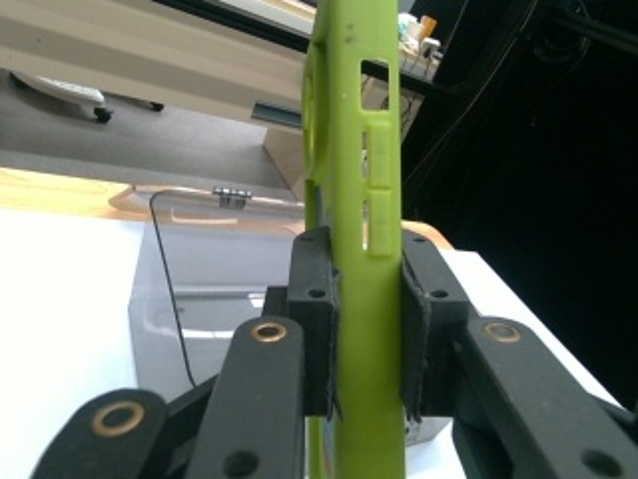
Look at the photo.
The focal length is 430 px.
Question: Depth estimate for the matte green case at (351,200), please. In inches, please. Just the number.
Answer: 3.7

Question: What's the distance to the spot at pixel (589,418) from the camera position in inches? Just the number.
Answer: 2.1

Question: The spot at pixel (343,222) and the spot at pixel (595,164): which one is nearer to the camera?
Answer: spot at pixel (343,222)

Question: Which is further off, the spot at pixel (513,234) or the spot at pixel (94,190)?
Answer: spot at pixel (513,234)

